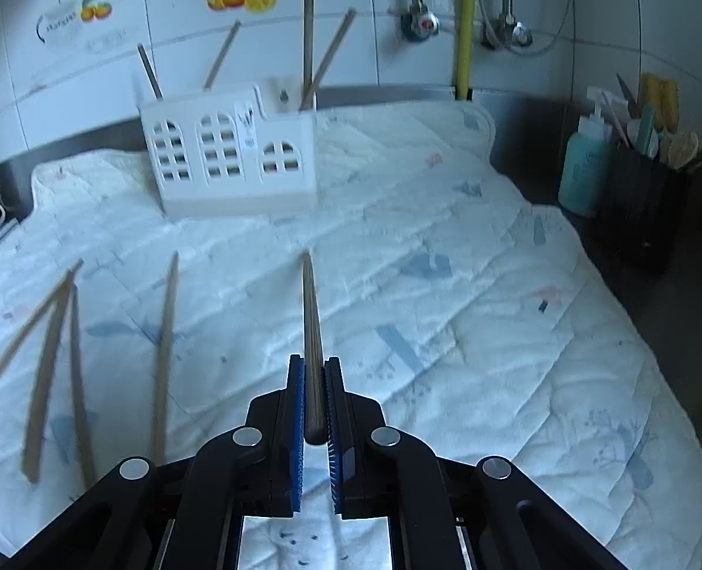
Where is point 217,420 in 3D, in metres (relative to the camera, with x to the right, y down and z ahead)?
(-0.071, 0.074, 0.179)

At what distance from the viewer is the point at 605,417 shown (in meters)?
0.165

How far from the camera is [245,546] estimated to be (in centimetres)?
12.3

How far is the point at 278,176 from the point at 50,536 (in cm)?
35.8

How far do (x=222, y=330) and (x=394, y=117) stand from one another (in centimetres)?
36.9

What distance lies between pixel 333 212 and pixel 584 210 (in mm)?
311

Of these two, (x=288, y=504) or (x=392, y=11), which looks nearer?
(x=288, y=504)

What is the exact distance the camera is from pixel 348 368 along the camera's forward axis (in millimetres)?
207

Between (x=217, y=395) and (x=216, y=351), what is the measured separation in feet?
0.120

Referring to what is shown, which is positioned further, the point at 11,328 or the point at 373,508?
the point at 11,328

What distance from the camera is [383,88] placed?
1.488ft

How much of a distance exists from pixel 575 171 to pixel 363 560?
44.2cm

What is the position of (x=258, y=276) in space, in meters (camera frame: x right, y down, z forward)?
(-0.074, -0.007, 0.285)

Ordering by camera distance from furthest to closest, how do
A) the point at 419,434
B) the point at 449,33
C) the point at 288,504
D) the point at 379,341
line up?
the point at 449,33 > the point at 379,341 > the point at 419,434 > the point at 288,504

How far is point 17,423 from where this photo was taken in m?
0.154

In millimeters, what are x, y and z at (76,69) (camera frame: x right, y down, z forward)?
(-438, -356, 386)

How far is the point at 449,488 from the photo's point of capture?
0.069 meters

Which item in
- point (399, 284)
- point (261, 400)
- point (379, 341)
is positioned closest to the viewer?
point (261, 400)

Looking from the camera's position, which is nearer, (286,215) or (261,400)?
(261,400)

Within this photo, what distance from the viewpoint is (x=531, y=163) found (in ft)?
1.644

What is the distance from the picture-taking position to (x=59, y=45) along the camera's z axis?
0.350m

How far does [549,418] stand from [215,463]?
178mm

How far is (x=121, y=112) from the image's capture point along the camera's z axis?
448mm
